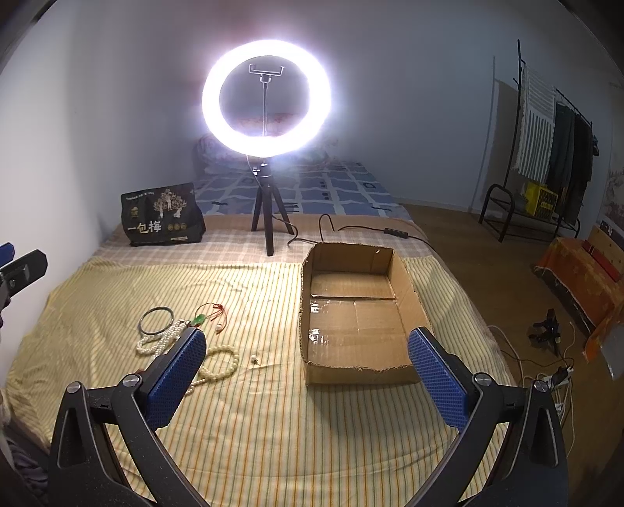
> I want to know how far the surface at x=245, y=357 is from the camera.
31.3 centimetres
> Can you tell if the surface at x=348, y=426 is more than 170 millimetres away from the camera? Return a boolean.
true
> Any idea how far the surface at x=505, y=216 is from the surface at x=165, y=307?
266.5 centimetres
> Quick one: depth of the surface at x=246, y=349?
32.4 centimetres
